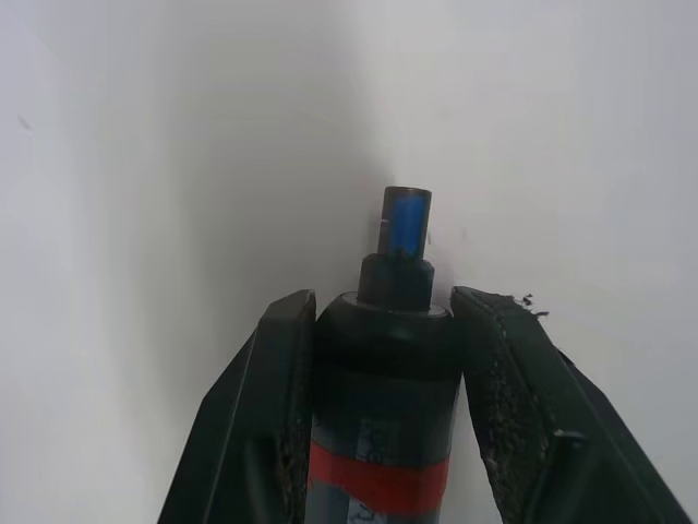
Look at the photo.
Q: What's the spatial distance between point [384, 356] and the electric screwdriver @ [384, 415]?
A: Close to 1.2 centimeters.
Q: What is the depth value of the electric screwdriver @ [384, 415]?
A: About 8.3 centimeters from the camera.
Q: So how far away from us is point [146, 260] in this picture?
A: Approximately 12.0 centimeters.
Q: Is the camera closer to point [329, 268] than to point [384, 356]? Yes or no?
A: no
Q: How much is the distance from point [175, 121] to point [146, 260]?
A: Best guess: 3.9 centimeters.
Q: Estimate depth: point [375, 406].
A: It's 8.3 centimeters away.
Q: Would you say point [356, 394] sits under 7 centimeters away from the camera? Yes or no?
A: no
